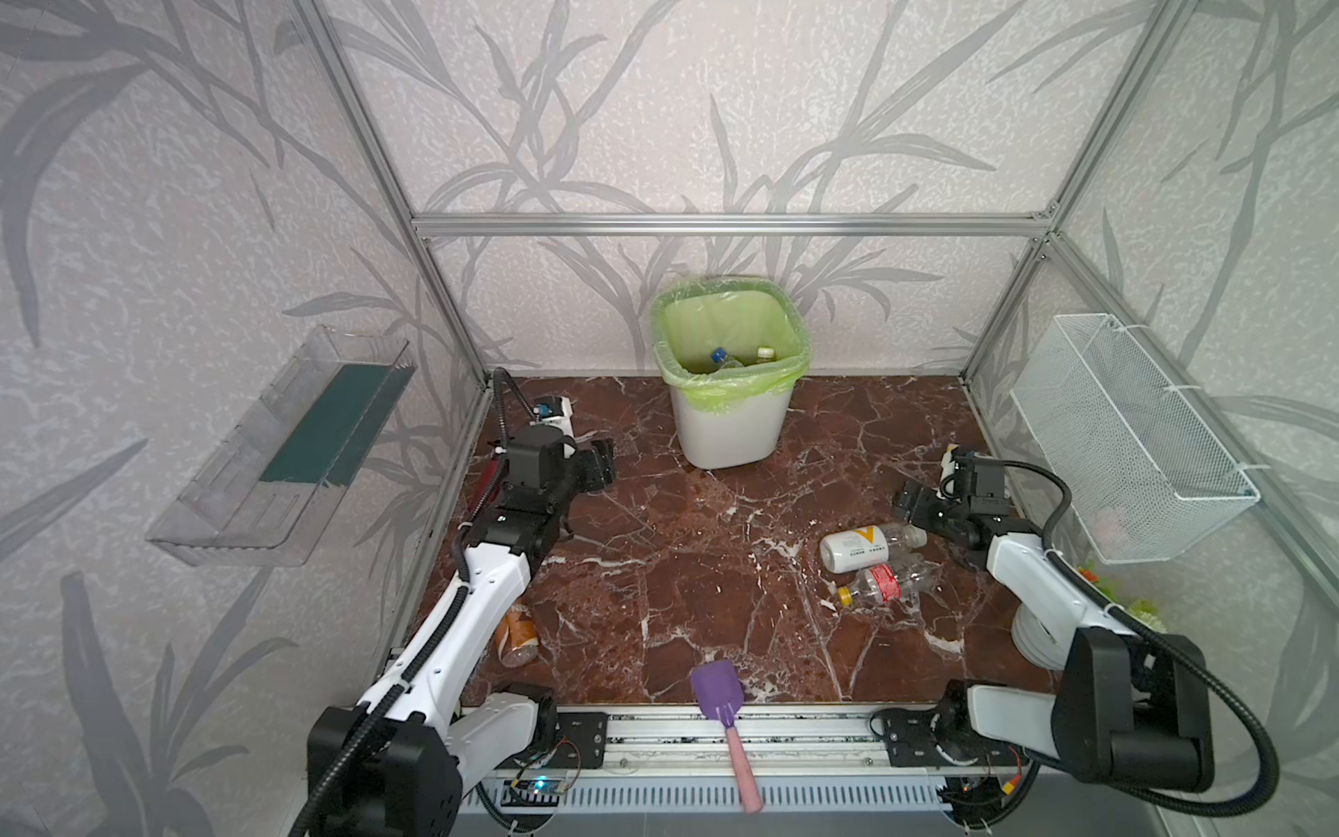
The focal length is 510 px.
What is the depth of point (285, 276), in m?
0.704
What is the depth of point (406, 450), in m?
0.992
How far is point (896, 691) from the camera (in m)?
0.800
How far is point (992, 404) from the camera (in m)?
1.216
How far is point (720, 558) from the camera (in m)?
0.944
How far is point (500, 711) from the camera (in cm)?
59.6
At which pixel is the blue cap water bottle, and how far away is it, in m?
(721, 355), 1.060 m
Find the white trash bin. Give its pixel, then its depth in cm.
(745, 433), 105.8 cm
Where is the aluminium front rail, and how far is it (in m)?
(645, 742), 0.765 m
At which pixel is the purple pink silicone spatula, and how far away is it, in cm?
(720, 690), 78.8 cm
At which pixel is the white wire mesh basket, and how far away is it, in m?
(1161, 494), 0.619 m
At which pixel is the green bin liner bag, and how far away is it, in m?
(724, 344), 1.081 m
